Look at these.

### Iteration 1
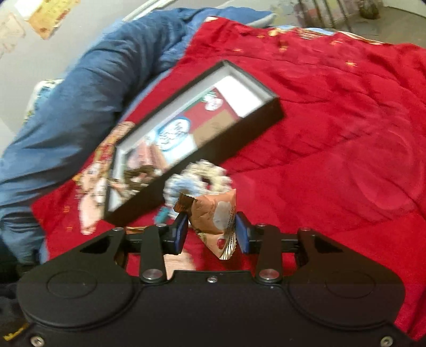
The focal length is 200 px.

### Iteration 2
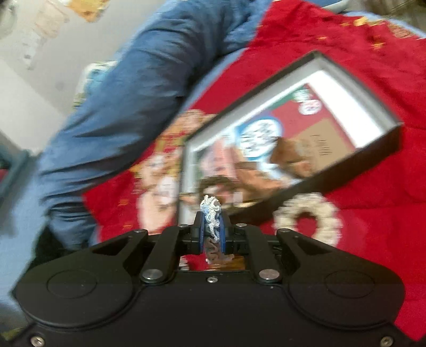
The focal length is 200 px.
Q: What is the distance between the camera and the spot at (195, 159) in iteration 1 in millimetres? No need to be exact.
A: 250
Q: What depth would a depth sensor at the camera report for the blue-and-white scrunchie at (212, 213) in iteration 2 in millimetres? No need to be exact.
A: 128
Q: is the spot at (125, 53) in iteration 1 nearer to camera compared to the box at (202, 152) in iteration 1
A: no
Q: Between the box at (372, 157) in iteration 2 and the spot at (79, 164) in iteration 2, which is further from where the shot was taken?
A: spot at (79, 164) in iteration 2
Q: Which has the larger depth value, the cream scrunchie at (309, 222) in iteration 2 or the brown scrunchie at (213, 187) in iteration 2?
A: brown scrunchie
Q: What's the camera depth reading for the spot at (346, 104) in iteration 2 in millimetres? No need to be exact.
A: 217
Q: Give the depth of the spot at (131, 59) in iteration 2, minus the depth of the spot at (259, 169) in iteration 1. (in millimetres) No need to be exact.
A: 291
